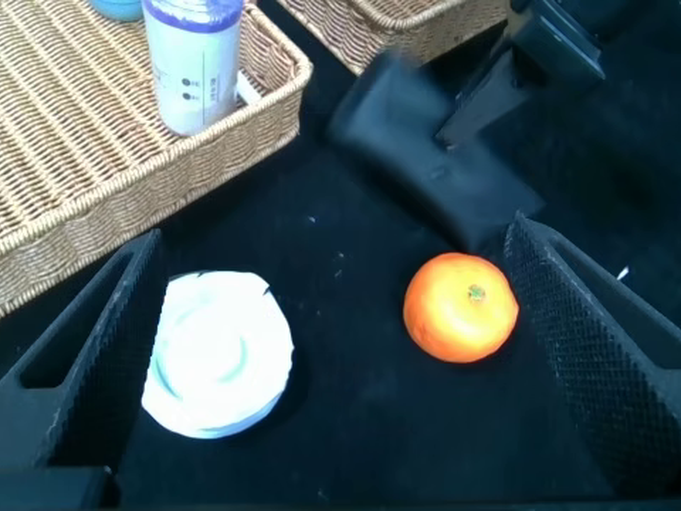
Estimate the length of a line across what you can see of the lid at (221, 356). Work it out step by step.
Real size: about 10.2 cm
Edges: (203, 438), (241, 273)
Size in the image = sqrt((241 - 203)^2 + (438 - 273)^2) = 169 px
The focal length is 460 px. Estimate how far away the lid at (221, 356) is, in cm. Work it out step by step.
Depth = focal length * real size / size in the image = 460 * 10.2 / 169 = 27.8 cm
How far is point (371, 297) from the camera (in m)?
0.34
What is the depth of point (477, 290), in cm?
30.0
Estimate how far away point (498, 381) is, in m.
0.32
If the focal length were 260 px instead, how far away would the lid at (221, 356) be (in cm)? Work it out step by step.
Depth = focal length * real size / size in the image = 260 * 10.2 / 169 = 15.7 cm
